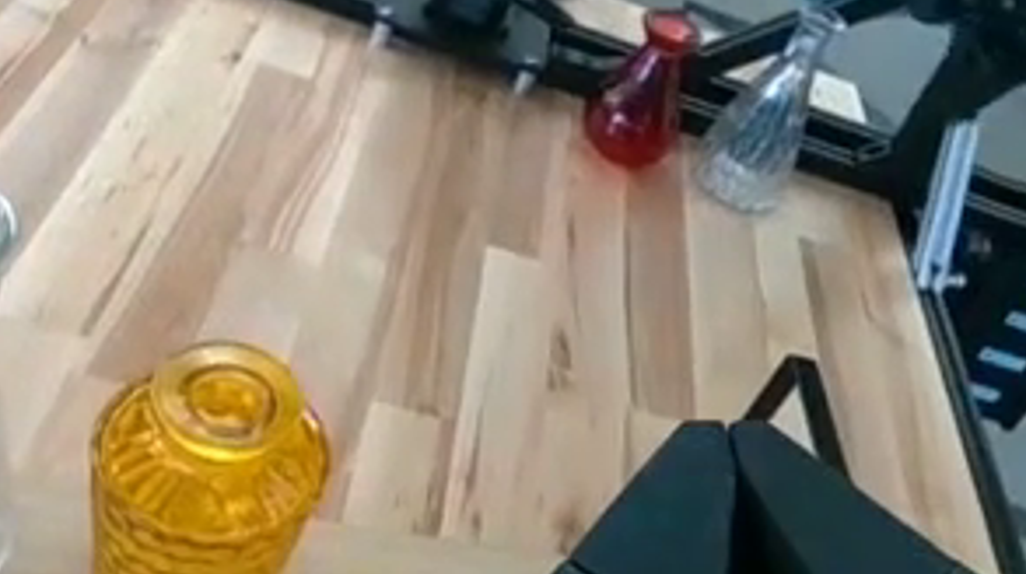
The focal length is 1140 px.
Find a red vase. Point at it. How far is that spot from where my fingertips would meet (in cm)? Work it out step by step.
Where the fingertips would meet: pixel (739, 474), depth ≈ 11.0 cm
Red vase: pixel (635, 92), depth ≈ 77.8 cm
Ahead = object depth − fingertip depth = 77.8 − 11.0 = 66.8 cm
Right of the fingertips ≈ -0.9 cm
Down from the fingertips ≈ -14.5 cm
Total distance = √(ahead² + right² + down²) = √(66.8² + (-0.9)² + (-14.5)²) = 68.4 cm
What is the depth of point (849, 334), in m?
0.75
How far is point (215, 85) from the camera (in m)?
0.70
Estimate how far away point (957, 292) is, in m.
0.94
